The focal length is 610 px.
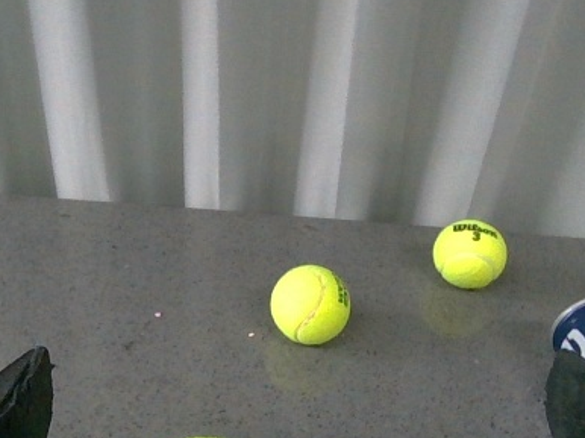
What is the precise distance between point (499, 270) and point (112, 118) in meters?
0.437

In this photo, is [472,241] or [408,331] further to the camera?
[472,241]

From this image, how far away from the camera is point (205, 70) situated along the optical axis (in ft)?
2.060

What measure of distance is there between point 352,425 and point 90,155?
426 millimetres

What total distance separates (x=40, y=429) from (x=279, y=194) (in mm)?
640

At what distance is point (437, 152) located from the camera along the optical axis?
695 mm

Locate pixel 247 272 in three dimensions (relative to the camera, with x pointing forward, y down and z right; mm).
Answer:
(610, 54, -46)

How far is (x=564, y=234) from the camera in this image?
75.3 centimetres

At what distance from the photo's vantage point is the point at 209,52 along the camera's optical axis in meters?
0.615

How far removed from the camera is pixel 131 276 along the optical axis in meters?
0.581

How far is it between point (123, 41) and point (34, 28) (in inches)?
3.64

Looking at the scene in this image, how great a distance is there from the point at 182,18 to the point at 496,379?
448 mm

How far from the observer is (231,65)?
62.6 centimetres

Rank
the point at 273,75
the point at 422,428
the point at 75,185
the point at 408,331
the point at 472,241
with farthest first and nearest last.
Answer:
the point at 75,185 > the point at 273,75 > the point at 472,241 > the point at 408,331 > the point at 422,428

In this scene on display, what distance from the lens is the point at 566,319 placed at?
1.538 ft

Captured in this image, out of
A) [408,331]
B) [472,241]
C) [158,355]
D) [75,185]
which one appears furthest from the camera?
[75,185]

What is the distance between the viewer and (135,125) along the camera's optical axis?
2.252ft

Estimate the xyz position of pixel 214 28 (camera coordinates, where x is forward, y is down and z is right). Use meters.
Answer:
(0.601, -0.188, -0.078)

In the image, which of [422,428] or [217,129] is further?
[217,129]

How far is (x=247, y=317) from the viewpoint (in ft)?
1.781

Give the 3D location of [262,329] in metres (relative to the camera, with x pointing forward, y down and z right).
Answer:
(0.530, 0.097, -0.026)

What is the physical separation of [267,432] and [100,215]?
1.193ft

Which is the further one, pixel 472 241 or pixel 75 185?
pixel 75 185
